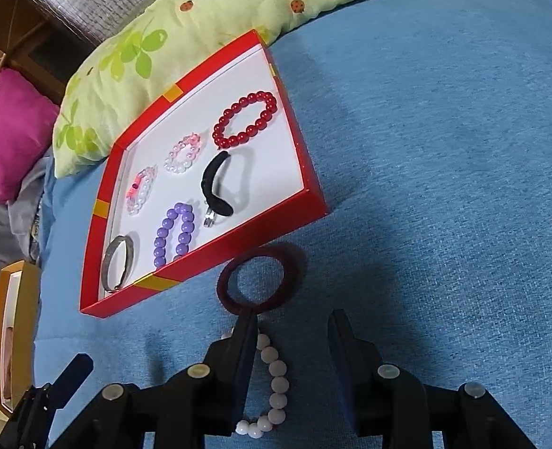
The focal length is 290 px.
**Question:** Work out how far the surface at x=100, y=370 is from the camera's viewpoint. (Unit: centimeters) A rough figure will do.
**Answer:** 24 cm.

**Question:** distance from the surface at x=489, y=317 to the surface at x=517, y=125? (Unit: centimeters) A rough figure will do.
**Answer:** 12 cm.

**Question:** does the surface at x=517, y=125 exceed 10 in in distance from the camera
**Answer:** No.

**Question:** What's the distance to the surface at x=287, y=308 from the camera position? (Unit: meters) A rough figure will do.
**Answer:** 0.16 m.

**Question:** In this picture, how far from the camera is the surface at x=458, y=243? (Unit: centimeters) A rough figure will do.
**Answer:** 13 cm.

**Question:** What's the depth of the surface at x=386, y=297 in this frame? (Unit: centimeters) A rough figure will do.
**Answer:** 13 cm.

